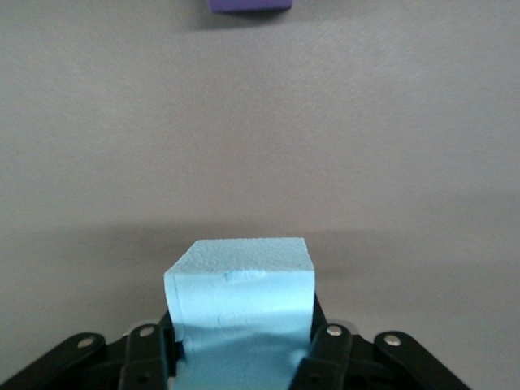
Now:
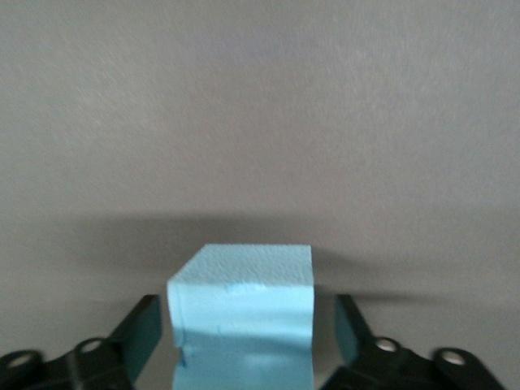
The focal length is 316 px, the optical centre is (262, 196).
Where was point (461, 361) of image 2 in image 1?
on the gripper
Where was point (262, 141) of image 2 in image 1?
[238, 136]
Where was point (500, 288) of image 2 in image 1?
[400, 224]
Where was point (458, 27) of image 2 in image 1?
[361, 56]
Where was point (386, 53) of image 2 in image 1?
[317, 73]
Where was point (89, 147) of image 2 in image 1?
[115, 147]
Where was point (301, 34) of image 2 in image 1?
[260, 63]
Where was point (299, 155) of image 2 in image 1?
[264, 144]
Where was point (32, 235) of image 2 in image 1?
[73, 214]
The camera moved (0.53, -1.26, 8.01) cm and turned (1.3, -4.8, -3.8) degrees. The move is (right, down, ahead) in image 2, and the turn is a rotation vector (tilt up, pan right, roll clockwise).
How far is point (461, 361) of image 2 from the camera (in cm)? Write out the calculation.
Match in image 1: it moves with the camera, so can't triangulate
Depth ≈ 9.4 cm
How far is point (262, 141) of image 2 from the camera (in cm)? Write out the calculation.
Match in image 1: (238, 136)
Lens distortion: small
With the camera's turn undone = (238, 136) rotated by (-1.3, 4.8, 3.8) degrees = (268, 143)
Parallax in x = 268 - 262 = 6 px, too small to triangulate
Depth ≈ 16.9 cm
